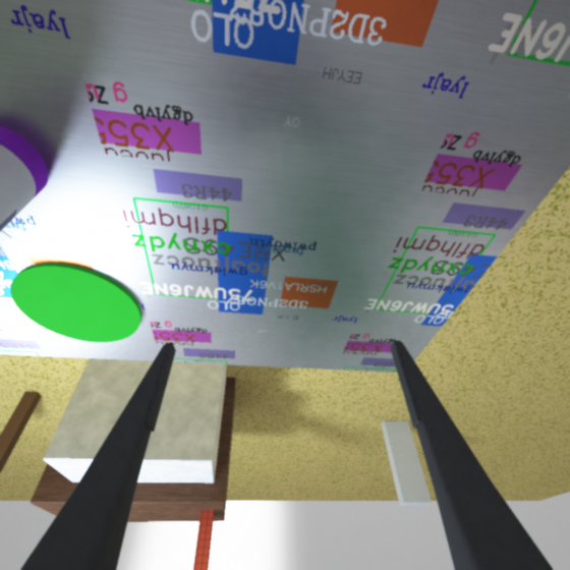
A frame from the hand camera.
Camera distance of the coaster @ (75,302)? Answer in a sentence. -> The depth is 27 centimetres.
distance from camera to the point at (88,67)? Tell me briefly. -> Estimated at 16 centimetres.
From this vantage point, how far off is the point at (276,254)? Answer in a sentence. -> I'd say 24 centimetres.
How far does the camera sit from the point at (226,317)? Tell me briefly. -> Looks like 30 centimetres.
